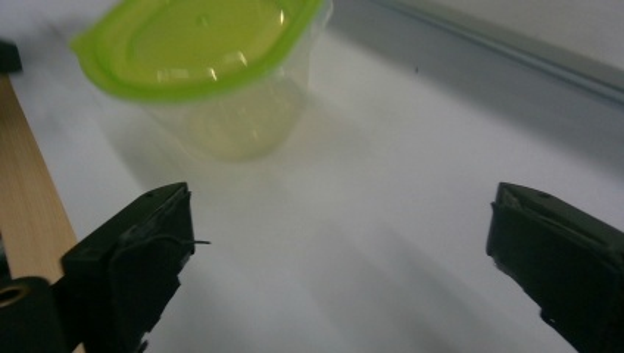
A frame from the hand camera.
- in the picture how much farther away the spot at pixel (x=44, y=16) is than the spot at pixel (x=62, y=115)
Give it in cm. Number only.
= 7.7
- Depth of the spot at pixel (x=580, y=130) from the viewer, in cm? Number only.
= 15.1
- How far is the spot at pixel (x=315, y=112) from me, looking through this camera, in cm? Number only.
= 18.4
